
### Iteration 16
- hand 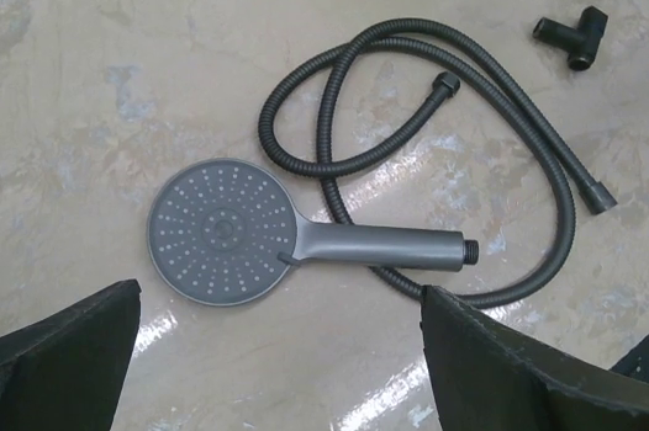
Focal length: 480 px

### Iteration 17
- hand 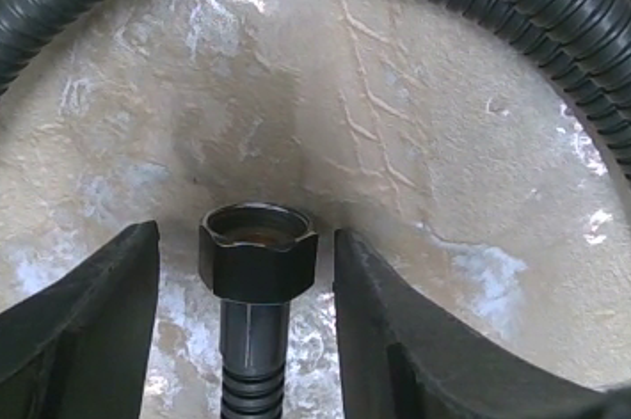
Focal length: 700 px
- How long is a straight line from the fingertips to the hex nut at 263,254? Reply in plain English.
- Approximately 0.019m.
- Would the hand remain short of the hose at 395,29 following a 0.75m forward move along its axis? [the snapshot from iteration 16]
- no
